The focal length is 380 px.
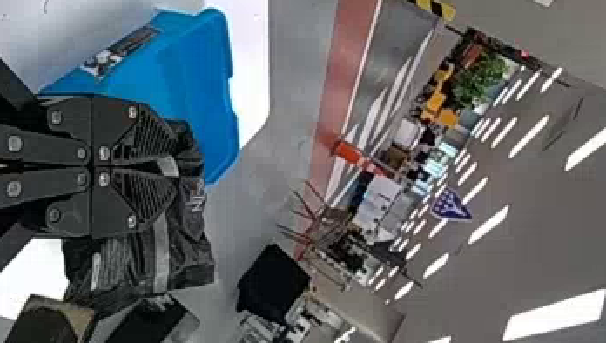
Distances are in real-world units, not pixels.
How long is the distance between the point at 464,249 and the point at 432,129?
15.022ft

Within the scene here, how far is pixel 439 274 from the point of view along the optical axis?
5833 millimetres

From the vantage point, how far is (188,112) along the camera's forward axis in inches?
23.56

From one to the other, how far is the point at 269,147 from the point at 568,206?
3.160 meters

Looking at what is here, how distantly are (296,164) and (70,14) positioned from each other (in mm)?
3832

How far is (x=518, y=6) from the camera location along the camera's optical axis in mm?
2075

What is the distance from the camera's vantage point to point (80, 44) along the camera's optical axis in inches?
15.22

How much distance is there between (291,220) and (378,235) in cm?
307.2

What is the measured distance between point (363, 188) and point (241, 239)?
13.946 ft

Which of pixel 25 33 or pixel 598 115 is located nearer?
pixel 25 33

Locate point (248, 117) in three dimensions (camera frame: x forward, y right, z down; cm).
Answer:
(79.3, -11.6, -11.4)

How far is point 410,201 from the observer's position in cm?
825.5

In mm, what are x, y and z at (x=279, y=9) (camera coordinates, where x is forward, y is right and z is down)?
(2177, -138, -947)

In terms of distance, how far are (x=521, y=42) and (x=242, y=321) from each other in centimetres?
499.8

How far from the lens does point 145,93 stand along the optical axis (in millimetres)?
504

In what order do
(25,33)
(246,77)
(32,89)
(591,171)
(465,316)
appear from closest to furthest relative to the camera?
(25,33)
(32,89)
(246,77)
(591,171)
(465,316)

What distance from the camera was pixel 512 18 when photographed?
6.996 ft

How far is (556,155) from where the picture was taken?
4839 millimetres

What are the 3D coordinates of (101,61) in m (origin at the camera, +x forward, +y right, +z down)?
(0.387, -0.211, -0.115)

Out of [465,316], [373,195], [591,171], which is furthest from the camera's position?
[373,195]

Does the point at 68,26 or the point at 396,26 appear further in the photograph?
the point at 396,26

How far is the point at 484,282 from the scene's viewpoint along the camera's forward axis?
14.897ft

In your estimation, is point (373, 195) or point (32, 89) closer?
point (32, 89)
